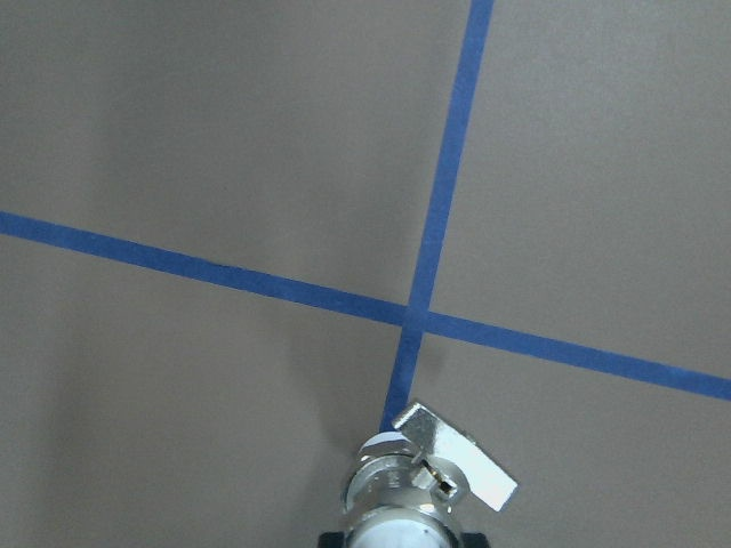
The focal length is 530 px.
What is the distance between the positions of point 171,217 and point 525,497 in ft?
0.69

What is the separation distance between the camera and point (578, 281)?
0.807 ft

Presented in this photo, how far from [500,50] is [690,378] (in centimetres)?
17.6

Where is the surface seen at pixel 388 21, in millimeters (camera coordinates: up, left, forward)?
(116, -11, 240)

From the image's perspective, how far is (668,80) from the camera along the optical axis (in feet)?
0.80

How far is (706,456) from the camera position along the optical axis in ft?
0.82

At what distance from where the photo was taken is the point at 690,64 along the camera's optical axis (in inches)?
9.53

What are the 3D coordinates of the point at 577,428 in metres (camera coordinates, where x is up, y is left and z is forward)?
(-0.072, -0.099, 0.249)

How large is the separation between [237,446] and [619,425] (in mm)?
180

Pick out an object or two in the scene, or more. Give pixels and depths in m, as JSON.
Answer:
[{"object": "valve", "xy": [418, 491], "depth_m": 0.173}]

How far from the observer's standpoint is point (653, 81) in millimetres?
242

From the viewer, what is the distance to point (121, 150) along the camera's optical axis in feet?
0.79

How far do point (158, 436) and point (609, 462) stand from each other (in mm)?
212

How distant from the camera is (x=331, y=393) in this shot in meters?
0.25

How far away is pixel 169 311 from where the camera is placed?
24.5cm
